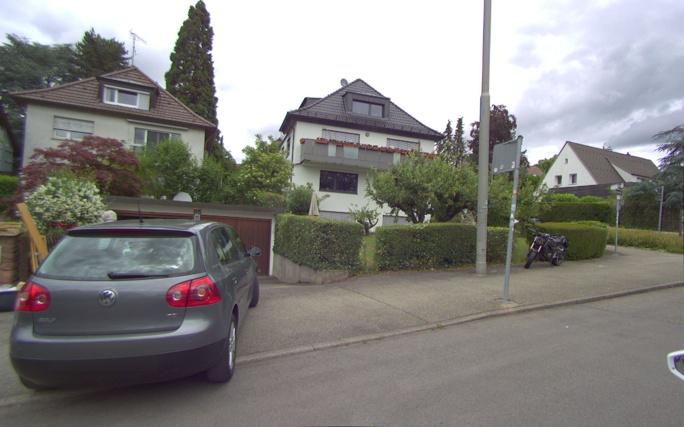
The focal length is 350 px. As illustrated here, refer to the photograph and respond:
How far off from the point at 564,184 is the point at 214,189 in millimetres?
41431

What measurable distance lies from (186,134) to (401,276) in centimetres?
2104

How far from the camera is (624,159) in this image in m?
50.9

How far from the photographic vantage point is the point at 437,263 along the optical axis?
32.8ft

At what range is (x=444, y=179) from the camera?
12334mm

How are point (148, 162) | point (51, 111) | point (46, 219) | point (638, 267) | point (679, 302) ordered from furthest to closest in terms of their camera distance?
point (51, 111) > point (148, 162) > point (638, 267) > point (46, 219) > point (679, 302)

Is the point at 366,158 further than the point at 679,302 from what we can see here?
Yes

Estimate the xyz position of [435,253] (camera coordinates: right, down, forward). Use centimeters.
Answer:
(251, 100, 973)

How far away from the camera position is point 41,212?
855cm

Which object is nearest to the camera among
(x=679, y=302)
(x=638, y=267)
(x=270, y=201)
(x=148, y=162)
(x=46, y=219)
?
(x=679, y=302)

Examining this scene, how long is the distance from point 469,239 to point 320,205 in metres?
15.1

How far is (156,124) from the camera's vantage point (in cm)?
2326

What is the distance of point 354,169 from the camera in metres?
25.1

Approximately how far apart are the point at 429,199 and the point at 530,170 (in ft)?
227

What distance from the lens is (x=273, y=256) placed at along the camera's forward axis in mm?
12716

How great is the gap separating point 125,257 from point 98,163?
1308 centimetres

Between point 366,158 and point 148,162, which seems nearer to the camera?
point 148,162

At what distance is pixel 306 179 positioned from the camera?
77.9 ft

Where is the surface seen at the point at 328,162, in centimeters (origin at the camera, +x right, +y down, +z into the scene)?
(-110, -352, 2406)

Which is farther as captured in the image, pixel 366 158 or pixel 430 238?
pixel 366 158

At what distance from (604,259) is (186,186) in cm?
1788

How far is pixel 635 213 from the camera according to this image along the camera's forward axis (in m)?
31.8

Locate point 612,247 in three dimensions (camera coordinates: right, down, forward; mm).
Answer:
(12276, 1406, 16063)
